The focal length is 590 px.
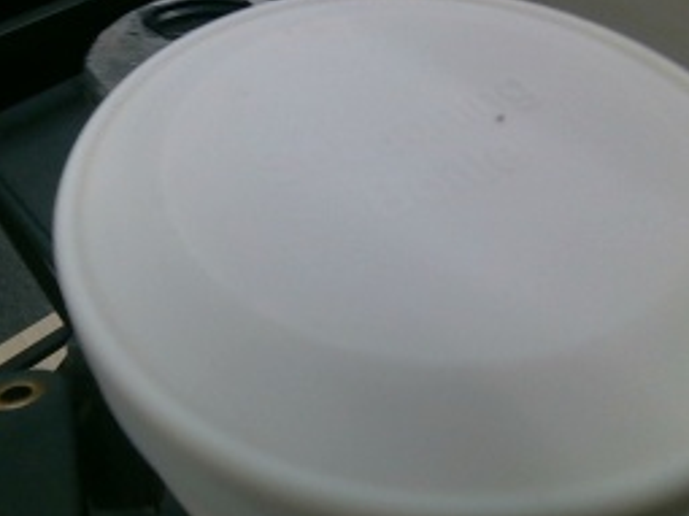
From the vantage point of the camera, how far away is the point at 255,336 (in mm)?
62

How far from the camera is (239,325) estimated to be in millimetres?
62

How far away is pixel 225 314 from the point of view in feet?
0.206

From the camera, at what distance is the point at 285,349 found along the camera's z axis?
6.1cm
